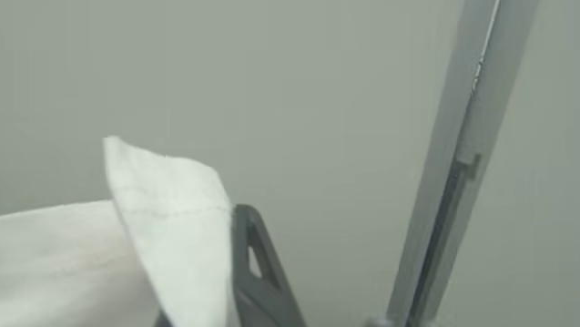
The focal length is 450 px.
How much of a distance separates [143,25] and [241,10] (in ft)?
0.39

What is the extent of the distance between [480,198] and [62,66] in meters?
0.52

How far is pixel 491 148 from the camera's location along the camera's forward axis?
0.52 m

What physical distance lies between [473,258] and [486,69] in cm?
22.3

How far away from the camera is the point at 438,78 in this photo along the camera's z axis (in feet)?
1.63

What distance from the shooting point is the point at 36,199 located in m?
0.61

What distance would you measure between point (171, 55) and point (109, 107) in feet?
0.36

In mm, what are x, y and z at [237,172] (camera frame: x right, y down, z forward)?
(-66, 12, 563)

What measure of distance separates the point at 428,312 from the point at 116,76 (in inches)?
19.49

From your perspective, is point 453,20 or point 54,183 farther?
point 54,183

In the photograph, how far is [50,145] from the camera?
57.7 centimetres

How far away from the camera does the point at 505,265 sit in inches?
22.31

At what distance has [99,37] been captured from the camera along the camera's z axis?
51.2 centimetres

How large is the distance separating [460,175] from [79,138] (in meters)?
0.47

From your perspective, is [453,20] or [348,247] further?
[348,247]

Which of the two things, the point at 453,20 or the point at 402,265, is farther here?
the point at 402,265

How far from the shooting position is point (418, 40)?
0.48 metres

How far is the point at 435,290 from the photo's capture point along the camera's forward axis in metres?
0.60

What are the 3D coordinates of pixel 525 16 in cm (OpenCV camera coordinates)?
(22.8, -14.3, 46.6)

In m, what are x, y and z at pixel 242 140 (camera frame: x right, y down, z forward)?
(-0.058, -0.027, 0.546)

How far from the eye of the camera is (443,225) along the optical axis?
563 mm
